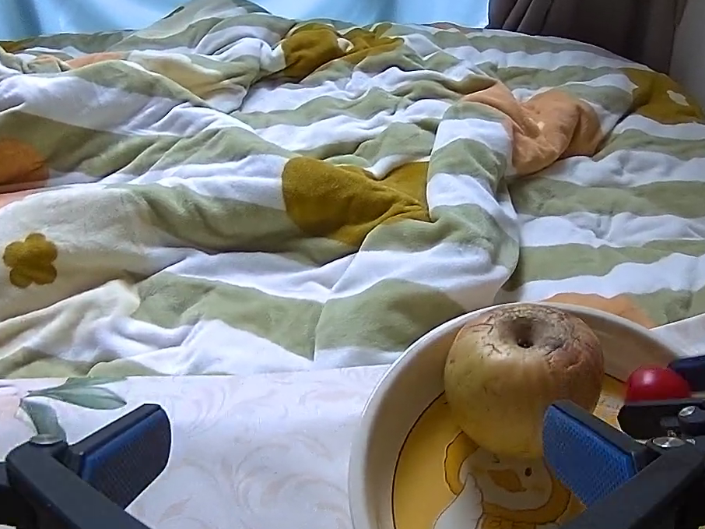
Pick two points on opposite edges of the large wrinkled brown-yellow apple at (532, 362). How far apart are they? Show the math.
Physical span ≈ 7.1 cm
Opposite edges: (461, 428), (581, 319)
Span in the image = √((581 − 461)² + (428 − 319)²) = 162 px
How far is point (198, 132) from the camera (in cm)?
73.5
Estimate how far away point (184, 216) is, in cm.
62.4
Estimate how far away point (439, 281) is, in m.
0.515
